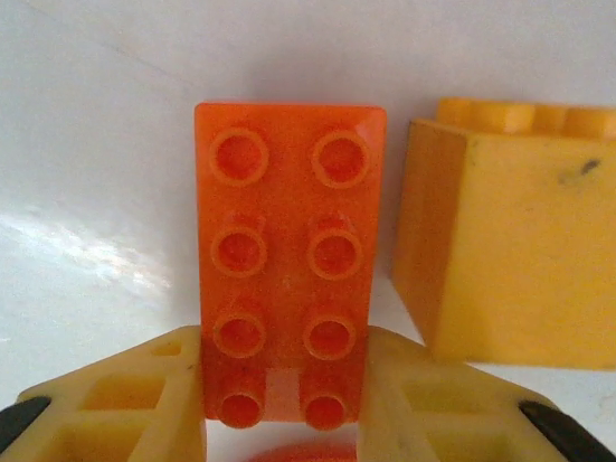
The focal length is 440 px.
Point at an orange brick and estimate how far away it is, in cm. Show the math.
Location: (291, 172)
Edge pixels: (201, 264), (372, 268)
Apparent size = √((372 − 201)² + (268 − 264)²) = 171 px
True size ≈ 3.0 cm
Depth = focal length × true size / apparent size = 440 × 3.0 / 171 = 7.7 cm
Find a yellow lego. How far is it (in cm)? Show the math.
Location: (517, 261)
Edge pixels: (510, 362), (526, 103)
Apparent size = √((526 − 510)² + (362 − 103)²) = 259 px
True size ≈ 4.2 cm
Depth = focal length × true size / apparent size = 440 × 4.2 / 259 = 7.1 cm
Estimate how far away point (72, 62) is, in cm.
9.2
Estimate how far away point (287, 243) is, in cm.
7.6
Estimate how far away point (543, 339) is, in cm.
7.1
